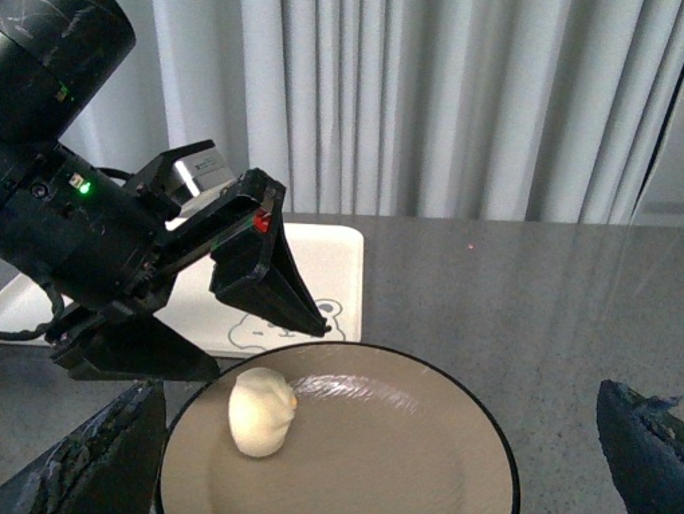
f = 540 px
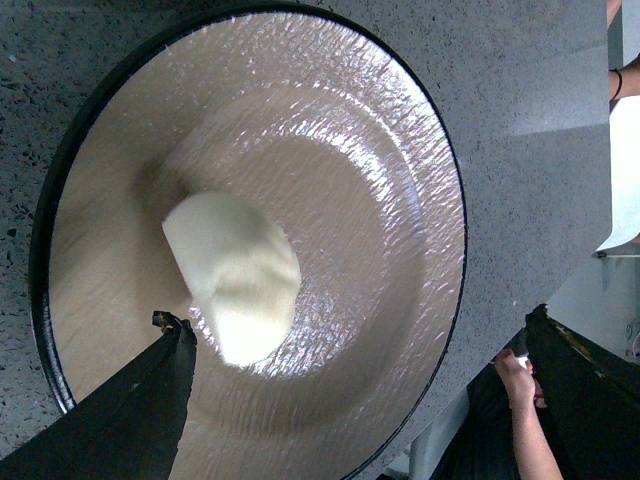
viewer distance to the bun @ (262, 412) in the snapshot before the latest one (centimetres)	34.5
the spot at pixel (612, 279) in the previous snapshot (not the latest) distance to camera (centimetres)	62.5
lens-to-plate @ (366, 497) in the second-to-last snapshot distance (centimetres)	33.9
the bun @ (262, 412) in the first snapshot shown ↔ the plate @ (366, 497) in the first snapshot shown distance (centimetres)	8.7
